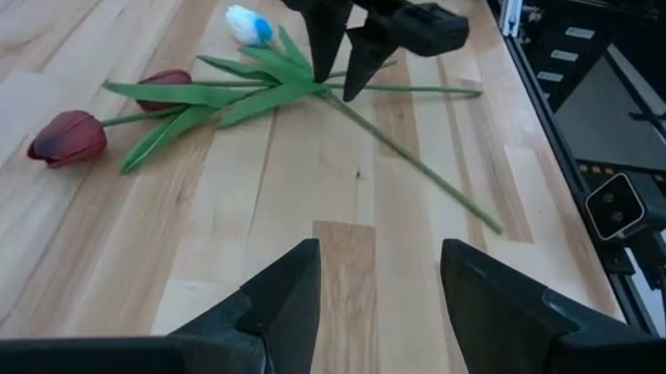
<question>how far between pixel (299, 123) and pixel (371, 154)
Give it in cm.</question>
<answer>7 centimetres</answer>
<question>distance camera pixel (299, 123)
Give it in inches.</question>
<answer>14 inches</answer>
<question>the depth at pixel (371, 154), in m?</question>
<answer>0.34 metres</answer>
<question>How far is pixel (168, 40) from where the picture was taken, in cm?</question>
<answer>40 centimetres</answer>
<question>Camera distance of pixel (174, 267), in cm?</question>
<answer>25 centimetres</answer>
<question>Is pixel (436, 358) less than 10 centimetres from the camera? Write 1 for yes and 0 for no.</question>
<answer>0</answer>
